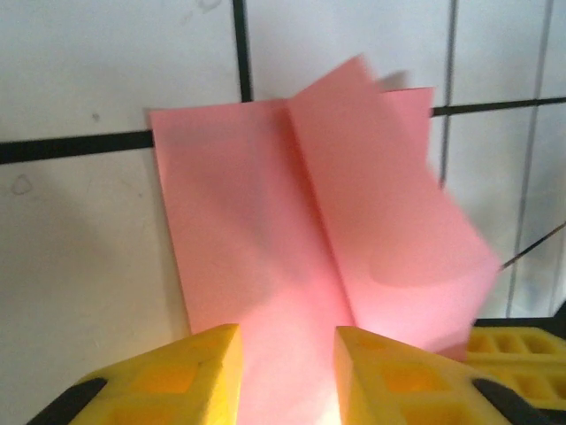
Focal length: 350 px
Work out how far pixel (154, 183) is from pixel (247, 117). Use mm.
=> 30 millimetres.
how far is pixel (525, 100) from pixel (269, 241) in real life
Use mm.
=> 184 millimetres.
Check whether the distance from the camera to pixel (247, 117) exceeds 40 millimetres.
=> Yes.
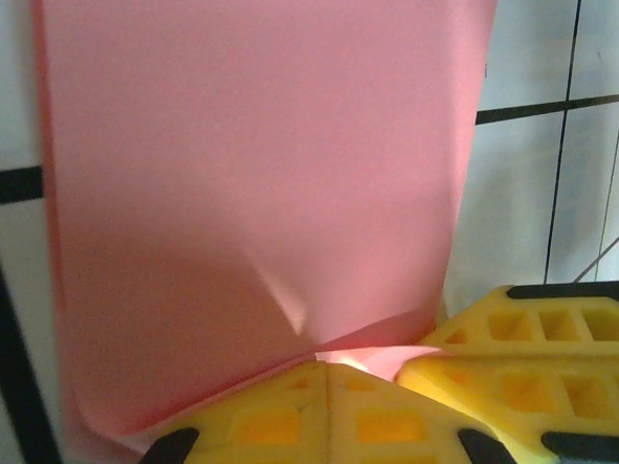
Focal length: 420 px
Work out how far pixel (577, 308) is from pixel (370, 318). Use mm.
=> 59 millimetres.
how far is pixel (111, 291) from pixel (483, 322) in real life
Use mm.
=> 96 millimetres.
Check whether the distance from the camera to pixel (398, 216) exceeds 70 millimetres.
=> Yes.
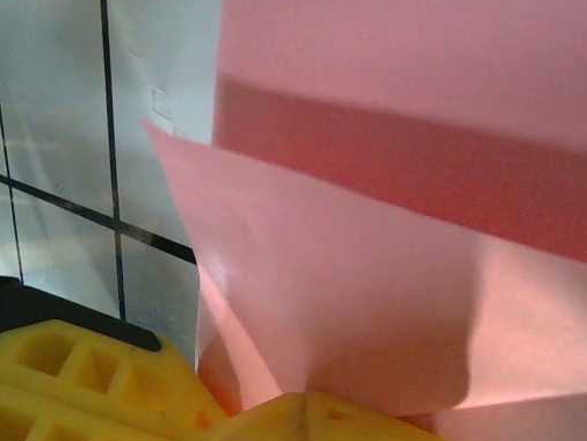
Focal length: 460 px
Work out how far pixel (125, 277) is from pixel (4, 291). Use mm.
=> 39 millimetres.
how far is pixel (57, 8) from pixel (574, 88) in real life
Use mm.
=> 149 millimetres.
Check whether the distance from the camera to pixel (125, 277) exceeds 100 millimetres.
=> Yes.
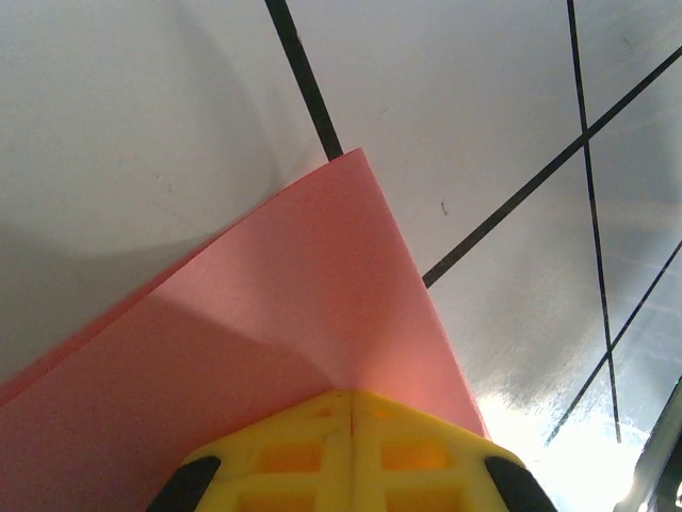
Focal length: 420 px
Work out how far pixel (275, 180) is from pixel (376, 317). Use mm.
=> 37 millimetres.
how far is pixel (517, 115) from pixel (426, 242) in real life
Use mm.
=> 49 millimetres.
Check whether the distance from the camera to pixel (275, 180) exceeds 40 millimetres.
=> Yes.
